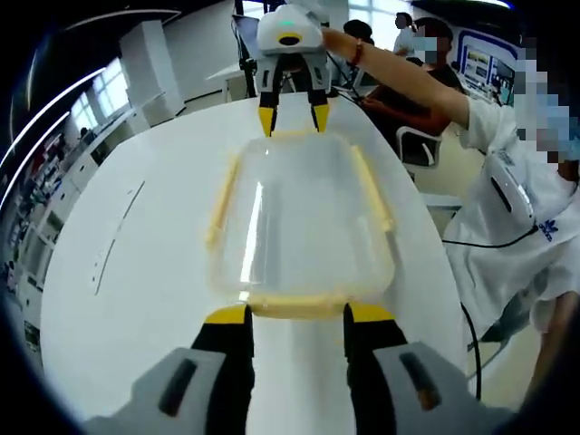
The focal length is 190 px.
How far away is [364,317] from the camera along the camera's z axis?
3.29 inches

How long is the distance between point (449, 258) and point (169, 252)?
0.58 meters

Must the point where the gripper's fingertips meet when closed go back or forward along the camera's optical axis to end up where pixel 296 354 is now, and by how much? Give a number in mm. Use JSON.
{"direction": "forward", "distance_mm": 22}

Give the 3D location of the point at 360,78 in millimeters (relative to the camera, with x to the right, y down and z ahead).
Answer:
(437, -931, 982)

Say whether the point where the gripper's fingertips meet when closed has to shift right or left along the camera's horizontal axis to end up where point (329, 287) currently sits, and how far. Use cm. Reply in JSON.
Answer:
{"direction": "right", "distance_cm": 3.7}

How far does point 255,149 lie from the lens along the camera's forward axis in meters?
0.23

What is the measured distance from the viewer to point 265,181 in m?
0.29

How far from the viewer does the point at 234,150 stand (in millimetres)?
368

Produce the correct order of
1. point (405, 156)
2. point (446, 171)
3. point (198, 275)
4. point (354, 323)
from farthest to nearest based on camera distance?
point (446, 171)
point (405, 156)
point (198, 275)
point (354, 323)

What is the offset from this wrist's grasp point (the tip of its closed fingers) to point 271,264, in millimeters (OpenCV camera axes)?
(-24, 2, 83)

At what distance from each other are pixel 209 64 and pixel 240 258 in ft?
15.53

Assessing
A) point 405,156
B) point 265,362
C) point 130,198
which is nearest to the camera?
point 265,362

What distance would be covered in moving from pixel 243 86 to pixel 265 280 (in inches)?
102.45

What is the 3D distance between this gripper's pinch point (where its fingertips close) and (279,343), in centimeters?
7.8

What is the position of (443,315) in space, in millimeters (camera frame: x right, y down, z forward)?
(165, 110, 142)

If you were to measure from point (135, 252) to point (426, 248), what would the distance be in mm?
433

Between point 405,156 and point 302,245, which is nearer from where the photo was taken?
point 302,245

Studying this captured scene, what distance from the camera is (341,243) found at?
0.707ft

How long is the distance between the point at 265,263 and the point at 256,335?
8.2 centimetres

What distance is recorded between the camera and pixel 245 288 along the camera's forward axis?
0.19 m

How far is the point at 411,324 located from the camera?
146 mm

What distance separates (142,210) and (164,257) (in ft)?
0.50

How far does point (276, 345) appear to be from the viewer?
153 mm

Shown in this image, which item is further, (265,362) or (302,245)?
(302,245)

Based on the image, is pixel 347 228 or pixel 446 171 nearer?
pixel 347 228

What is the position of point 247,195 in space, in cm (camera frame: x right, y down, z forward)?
(-7.0, -3.2, 27.7)

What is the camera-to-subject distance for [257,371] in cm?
13.7
